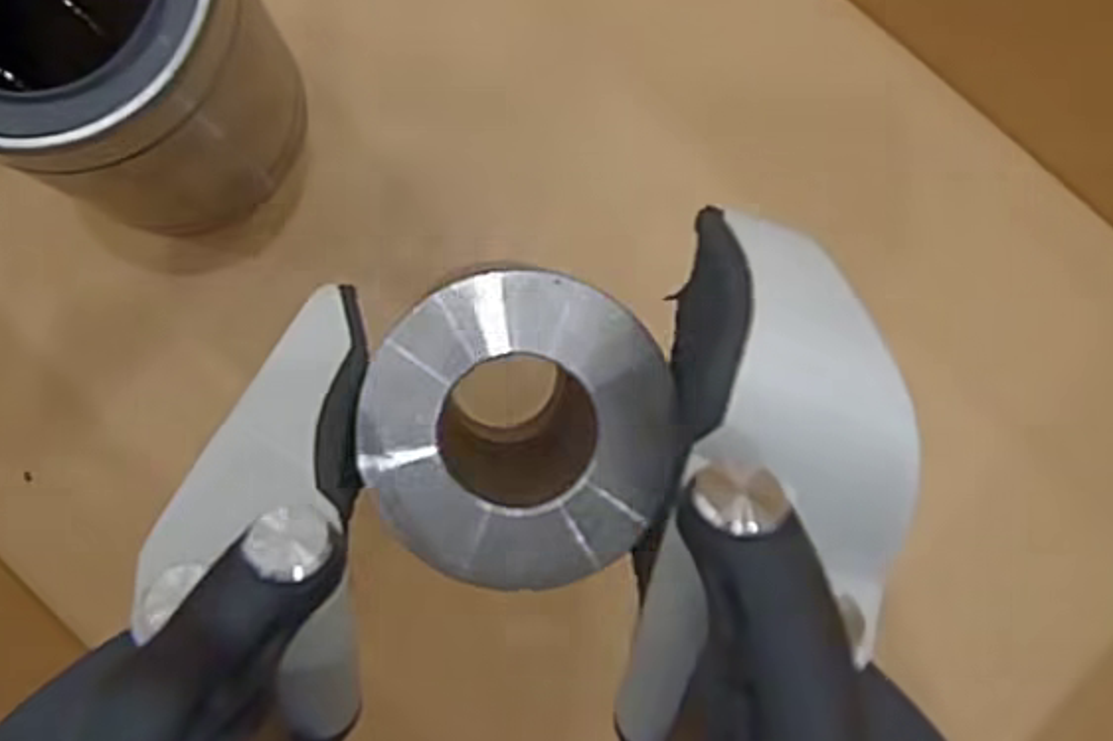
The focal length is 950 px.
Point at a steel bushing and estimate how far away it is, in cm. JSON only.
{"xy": [605, 471], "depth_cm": 10.9}
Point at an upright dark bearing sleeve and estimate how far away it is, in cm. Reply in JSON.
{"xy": [186, 147], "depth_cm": 14.4}
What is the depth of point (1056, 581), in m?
0.18
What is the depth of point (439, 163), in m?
0.19
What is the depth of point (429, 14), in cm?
19.3
